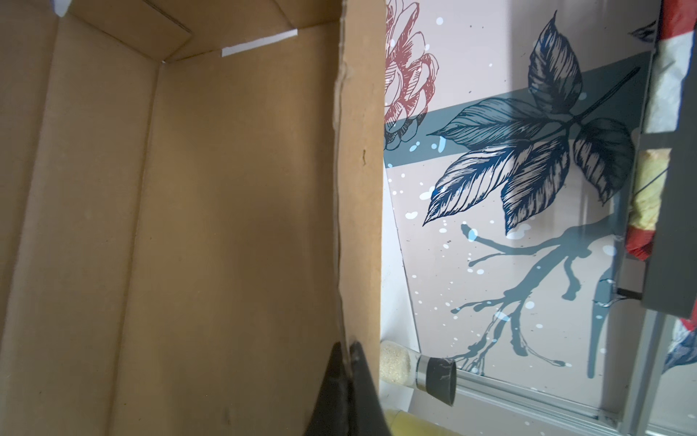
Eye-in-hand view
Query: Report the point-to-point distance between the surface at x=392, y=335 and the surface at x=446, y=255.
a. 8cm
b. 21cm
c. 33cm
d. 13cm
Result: b.
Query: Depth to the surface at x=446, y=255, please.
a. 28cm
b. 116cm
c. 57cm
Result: c.
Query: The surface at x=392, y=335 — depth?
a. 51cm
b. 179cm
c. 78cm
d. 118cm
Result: a.
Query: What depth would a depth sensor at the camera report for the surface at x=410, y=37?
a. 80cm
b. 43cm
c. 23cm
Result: b.
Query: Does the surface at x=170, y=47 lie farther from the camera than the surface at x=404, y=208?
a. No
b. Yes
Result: a.
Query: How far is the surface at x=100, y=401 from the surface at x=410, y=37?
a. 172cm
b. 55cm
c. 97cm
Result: b.
